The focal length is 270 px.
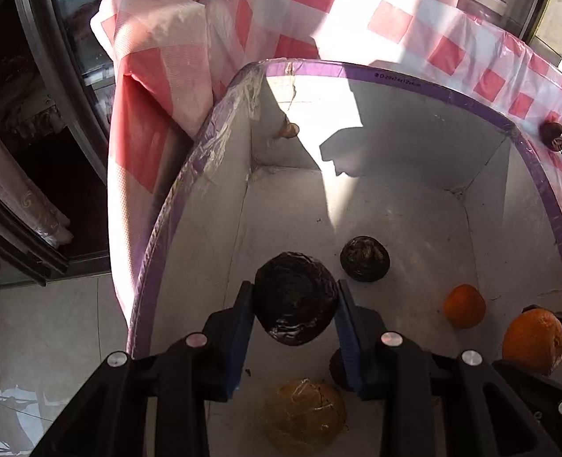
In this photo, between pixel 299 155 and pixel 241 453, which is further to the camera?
pixel 299 155

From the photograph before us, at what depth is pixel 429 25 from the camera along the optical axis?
0.268 meters

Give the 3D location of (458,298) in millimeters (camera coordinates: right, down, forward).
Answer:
(145, 59, 185)

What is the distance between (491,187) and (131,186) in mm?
290

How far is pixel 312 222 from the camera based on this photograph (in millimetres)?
246

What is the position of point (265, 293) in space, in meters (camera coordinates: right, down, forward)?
(-0.006, 0.027, 0.110)

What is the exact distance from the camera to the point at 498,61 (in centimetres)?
28.1

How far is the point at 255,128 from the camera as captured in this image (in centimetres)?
22.7

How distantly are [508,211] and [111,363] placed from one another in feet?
0.951

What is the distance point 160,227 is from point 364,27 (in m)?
0.364

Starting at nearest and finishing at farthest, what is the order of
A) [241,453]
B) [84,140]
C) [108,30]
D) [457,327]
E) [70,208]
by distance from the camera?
[108,30]
[241,453]
[457,327]
[84,140]
[70,208]

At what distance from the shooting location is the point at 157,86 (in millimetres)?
98

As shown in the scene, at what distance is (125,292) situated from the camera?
105mm

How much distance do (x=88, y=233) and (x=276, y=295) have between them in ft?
4.044

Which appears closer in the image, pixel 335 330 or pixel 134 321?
pixel 134 321

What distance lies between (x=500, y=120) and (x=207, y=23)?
0.246m

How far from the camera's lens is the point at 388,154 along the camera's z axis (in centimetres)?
24.3

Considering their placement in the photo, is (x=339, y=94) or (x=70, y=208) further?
(x=70, y=208)

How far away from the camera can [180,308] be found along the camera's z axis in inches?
5.19

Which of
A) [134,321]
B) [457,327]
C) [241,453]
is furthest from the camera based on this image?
[457,327]

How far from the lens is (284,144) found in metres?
0.248

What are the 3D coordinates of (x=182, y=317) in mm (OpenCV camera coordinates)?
(-54, 48, 135)
